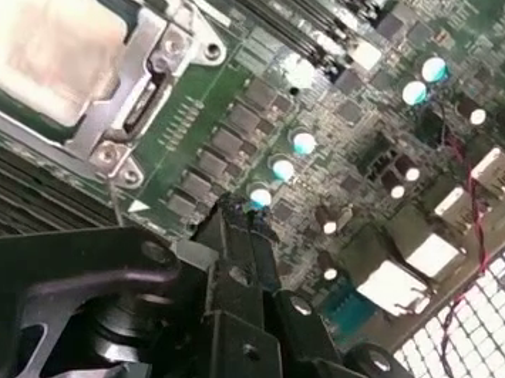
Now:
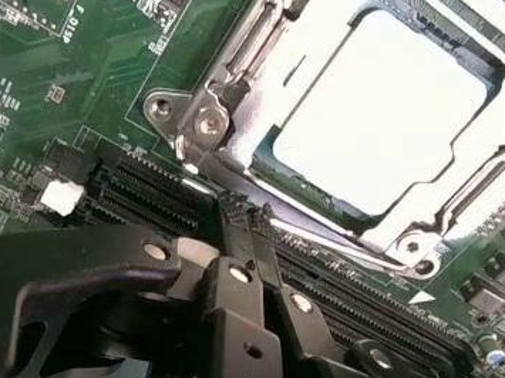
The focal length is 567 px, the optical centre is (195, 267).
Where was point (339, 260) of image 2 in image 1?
[62, 171]
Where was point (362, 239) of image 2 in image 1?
[66, 148]
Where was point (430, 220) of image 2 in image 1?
[117, 133]
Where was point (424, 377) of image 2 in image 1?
hidden
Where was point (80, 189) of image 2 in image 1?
out of view
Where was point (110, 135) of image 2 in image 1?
out of view
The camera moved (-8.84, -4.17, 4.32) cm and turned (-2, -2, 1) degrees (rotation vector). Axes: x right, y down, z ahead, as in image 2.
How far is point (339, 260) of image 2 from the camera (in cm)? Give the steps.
In image 1: (62, 171)
Lens distortion: small
Without the rotation = (62, 171) rotated by (2, 2, -1) degrees = (80, 153)
Shift in x = 80 - 339 = -259 px
Pixels from centre = 80 - 195 = -115 px
Depth = (focal length * move right - pixels from centre * move ahead) / shift = (567 * (-8.84) - (-115) * 4.32) / (-259) = (-5012.28 - (-496.8)) / (-259) = -4515.48 / (-259) = 17.4 cm
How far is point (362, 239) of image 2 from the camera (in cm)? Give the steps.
In image 1: (66, 148)
Lens distortion: small
Without the rotation = (66, 148) rotated by (2, 2, -1) degrees = (84, 130)
Shift in x = 84 - 362 = -278 px
Pixels from centre = 84 - 195 = -111 px
Depth = (focal length * move right - pixels from centre * move ahead) / shift = (567 * (-8.84) - (-111) * 4.32) / (-278) = (-5012.28 - (-479.52)) / (-278) = -4532.76 / (-278) = 16.3 cm
